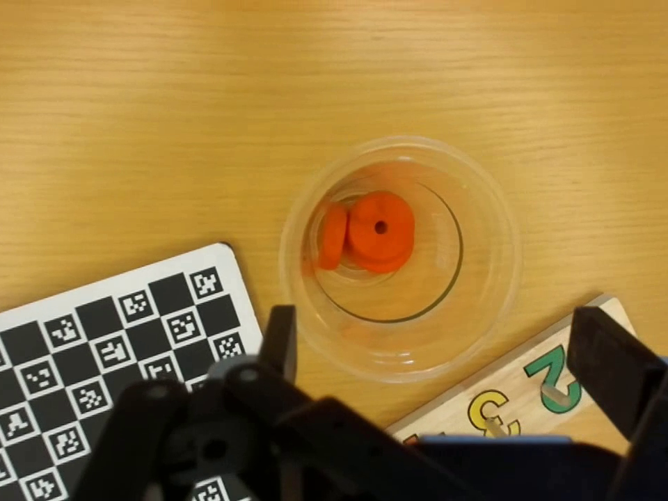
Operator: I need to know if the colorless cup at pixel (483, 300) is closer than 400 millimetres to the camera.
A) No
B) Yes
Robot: B
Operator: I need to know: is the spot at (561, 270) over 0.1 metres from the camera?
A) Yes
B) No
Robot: A
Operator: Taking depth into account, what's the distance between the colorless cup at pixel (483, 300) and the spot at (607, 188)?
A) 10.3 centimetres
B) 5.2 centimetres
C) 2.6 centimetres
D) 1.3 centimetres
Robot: A
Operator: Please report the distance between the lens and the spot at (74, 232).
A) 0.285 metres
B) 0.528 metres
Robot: A
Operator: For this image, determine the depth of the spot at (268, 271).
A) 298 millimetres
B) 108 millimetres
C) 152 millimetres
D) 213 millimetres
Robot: A
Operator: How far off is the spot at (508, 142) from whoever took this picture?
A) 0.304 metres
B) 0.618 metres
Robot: A
